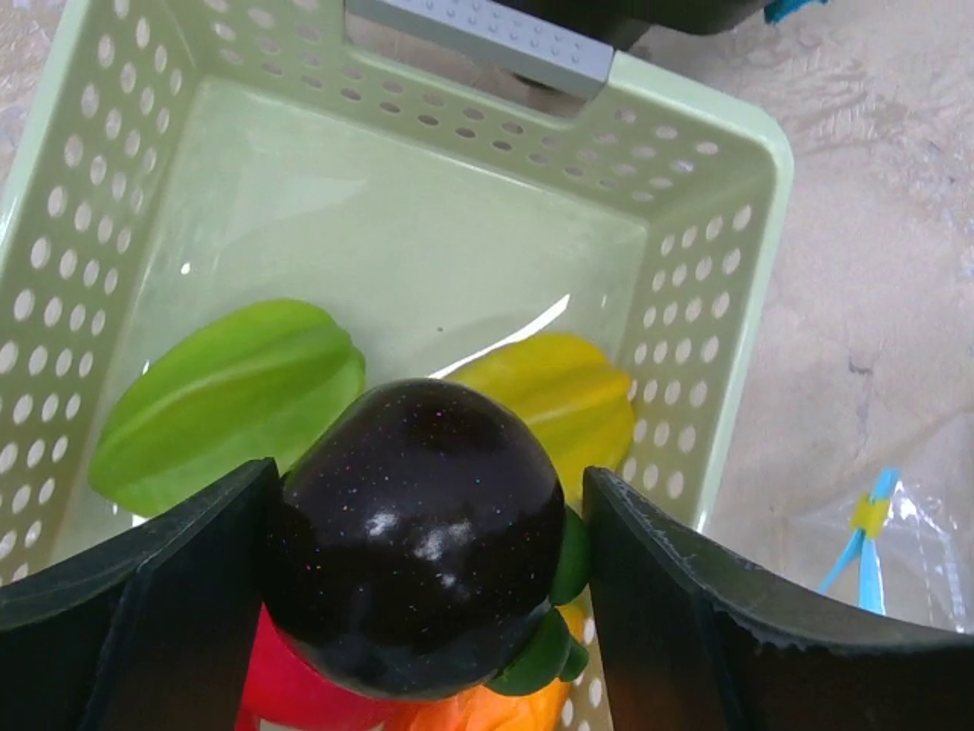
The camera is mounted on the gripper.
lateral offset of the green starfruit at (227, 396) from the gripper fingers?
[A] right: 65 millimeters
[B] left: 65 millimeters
B

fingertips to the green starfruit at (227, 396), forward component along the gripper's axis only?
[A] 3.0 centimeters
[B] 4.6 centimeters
B

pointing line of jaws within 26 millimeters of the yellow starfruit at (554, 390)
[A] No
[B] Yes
A

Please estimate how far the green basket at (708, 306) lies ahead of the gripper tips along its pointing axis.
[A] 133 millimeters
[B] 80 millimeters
B

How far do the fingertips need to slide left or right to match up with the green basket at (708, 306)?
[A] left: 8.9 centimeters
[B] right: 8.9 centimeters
B

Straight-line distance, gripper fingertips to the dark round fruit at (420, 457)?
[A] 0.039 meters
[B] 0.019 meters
A

